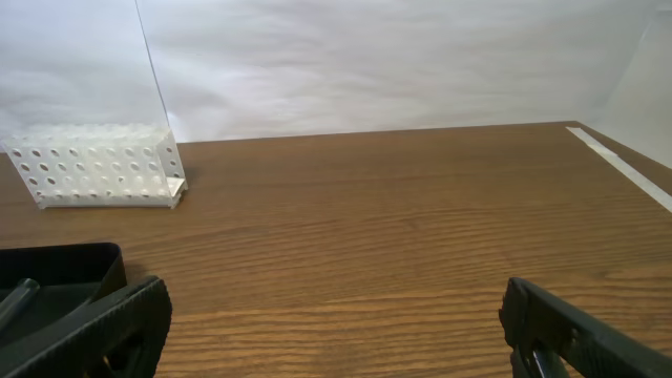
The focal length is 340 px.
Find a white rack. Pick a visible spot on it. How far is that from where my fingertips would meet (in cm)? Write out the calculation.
Where the fingertips would meet: at (338, 294), depth: about 9.8 cm
White rack: at (87, 164), depth: about 41.7 cm
Forward = object depth - fingertip depth = 41.7 - 9.8 = 31.9 cm
Right of the fingertips: about -30.6 cm
Down from the fingertips: about -6.4 cm
Distance = sqrt(forward^2 + right^2 + down^2) = sqrt(31.9^2 + (-30.6)^2 + (-6.4)^2) = 44.7 cm
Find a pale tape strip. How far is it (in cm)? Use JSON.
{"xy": [584, 137], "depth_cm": 60.5}
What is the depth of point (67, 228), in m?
0.406
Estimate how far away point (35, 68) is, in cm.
52.1
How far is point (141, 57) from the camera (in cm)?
52.9
